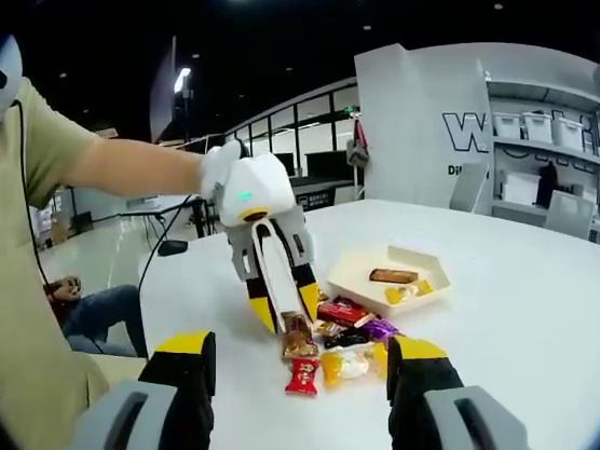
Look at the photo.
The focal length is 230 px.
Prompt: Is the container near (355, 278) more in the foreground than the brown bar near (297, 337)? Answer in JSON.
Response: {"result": false}

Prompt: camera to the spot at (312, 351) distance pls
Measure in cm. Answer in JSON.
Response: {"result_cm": 22.0}

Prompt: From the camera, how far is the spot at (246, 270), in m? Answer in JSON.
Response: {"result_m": 0.243}

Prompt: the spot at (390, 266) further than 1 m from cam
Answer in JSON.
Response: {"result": false}

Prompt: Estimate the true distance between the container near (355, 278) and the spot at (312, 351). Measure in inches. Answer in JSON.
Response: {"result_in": 7.6}

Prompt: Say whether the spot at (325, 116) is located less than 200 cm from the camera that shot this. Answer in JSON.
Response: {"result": false}

